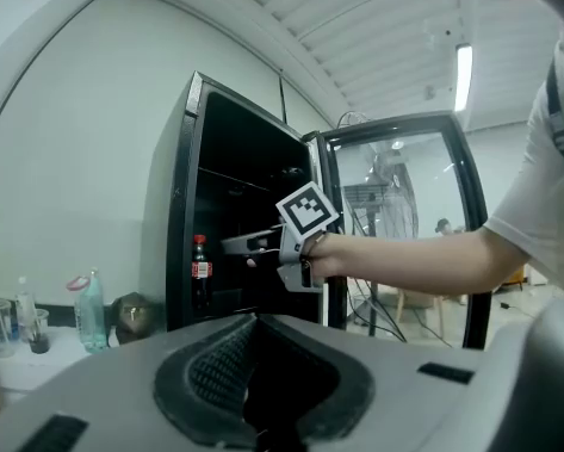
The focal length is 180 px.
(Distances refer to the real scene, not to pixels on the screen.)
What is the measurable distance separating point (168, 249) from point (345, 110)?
10.157 feet

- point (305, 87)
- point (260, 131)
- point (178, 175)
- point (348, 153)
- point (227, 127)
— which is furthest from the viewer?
point (305, 87)

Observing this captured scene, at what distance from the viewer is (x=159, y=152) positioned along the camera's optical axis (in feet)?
1.218

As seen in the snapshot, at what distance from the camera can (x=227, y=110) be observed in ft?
1.061

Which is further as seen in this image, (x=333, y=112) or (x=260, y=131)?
(x=333, y=112)

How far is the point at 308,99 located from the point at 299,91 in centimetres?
18.5

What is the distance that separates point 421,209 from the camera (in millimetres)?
414

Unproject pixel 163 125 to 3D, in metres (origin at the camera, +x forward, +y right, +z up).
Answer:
(0.702, -0.571, 0.505)

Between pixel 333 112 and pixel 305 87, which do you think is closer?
pixel 305 87

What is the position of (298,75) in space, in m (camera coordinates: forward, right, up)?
(1.717, 0.247, 1.714)

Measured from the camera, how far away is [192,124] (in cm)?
24.0

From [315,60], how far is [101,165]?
8.050 feet

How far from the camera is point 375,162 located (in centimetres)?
45.1

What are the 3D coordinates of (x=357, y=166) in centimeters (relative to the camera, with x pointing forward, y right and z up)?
(46.7, 20.6, 15.9)

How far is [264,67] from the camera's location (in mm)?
1441

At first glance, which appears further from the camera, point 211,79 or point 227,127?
point 227,127

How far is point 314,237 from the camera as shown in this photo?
10.20 inches

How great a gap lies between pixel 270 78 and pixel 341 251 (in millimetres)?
1938

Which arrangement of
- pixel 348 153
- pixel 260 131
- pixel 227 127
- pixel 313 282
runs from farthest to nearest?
pixel 348 153 → pixel 260 131 → pixel 227 127 → pixel 313 282

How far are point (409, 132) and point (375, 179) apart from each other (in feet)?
0.513

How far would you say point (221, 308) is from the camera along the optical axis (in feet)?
1.784

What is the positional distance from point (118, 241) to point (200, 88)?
2.120 feet

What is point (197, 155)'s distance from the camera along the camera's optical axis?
0.793 feet
